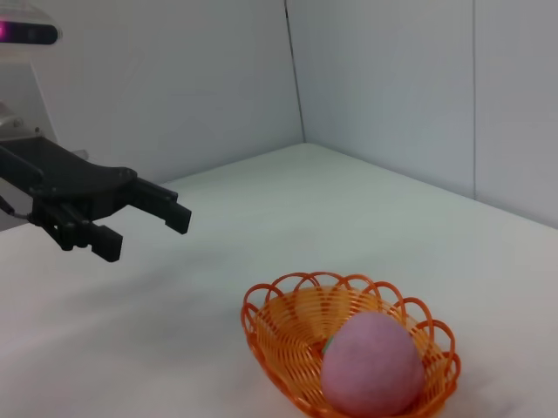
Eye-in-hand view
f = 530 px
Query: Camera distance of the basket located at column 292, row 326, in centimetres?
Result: 41.2 cm
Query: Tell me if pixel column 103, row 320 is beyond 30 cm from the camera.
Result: yes
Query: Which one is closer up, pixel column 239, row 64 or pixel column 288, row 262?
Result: pixel column 288, row 262
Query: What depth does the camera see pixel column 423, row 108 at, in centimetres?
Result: 66.0 cm
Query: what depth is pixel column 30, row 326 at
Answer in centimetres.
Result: 51.3 cm
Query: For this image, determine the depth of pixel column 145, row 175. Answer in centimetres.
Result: 84.5 cm
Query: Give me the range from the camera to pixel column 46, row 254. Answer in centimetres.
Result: 66.5 cm
